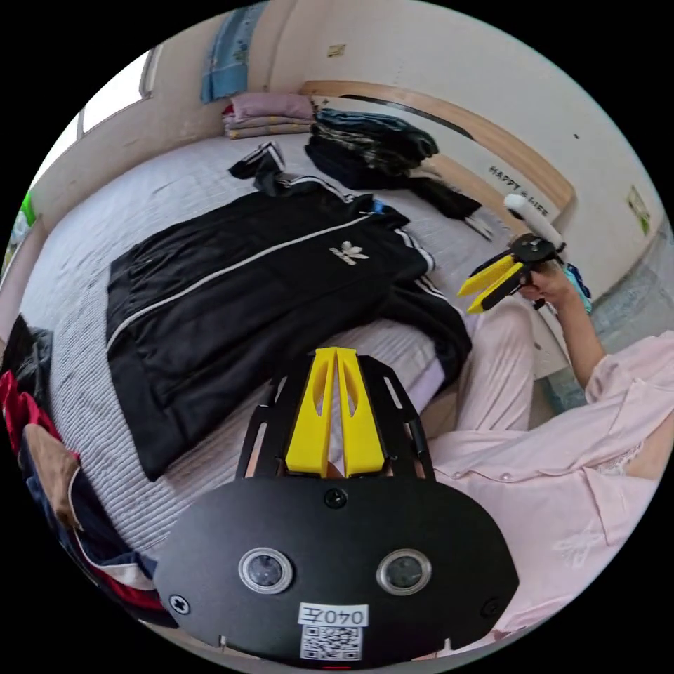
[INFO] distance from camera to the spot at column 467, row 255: 557 mm.
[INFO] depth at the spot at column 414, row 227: 542 mm.
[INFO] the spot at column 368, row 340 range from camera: 320 mm.
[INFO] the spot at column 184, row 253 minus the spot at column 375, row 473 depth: 244 mm.
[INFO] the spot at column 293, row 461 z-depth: 61 mm.
